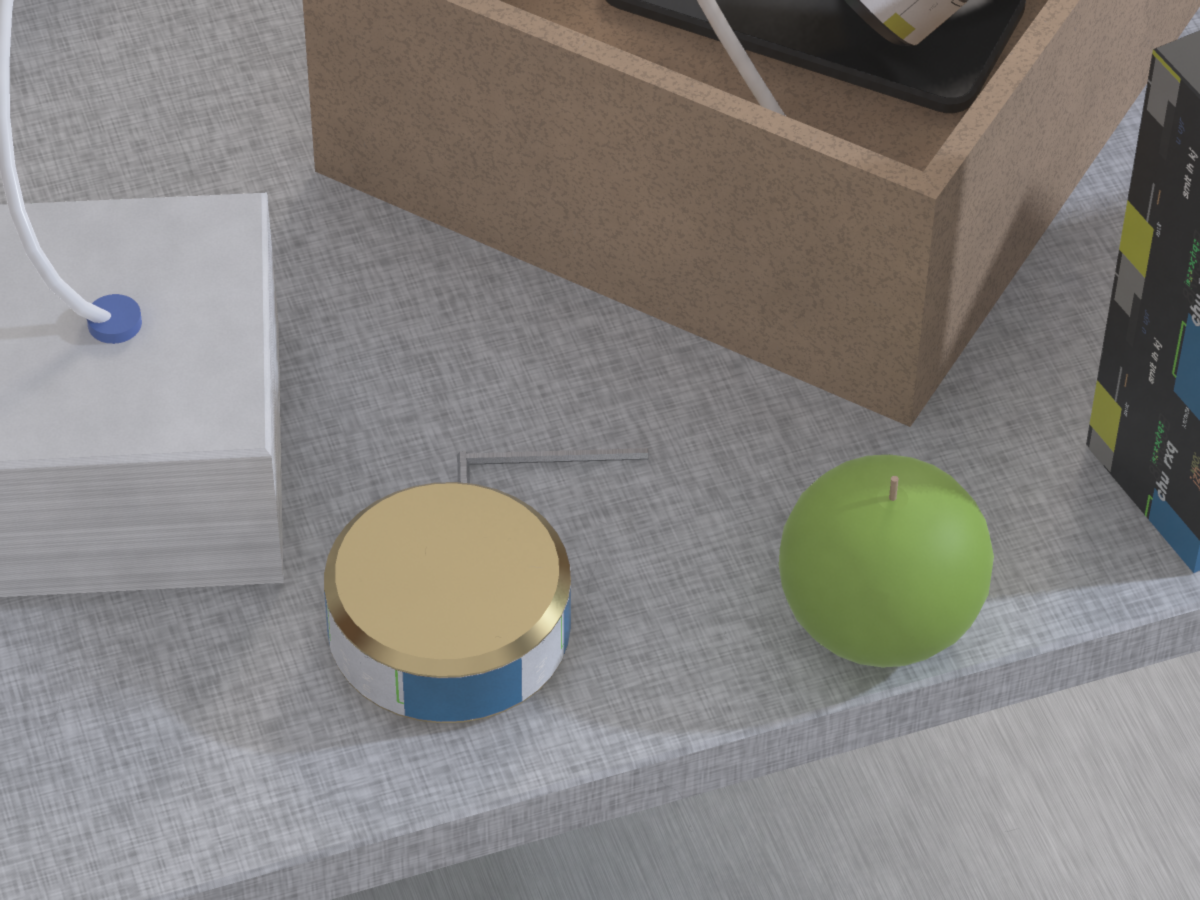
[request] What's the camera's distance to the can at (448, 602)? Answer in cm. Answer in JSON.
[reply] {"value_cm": 125}
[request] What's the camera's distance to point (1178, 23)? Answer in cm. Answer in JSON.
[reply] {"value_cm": 147}
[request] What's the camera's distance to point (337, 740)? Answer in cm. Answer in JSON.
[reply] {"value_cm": 125}
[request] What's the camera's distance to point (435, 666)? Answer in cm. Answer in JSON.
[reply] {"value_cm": 123}
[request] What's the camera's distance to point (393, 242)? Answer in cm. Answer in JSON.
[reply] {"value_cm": 140}
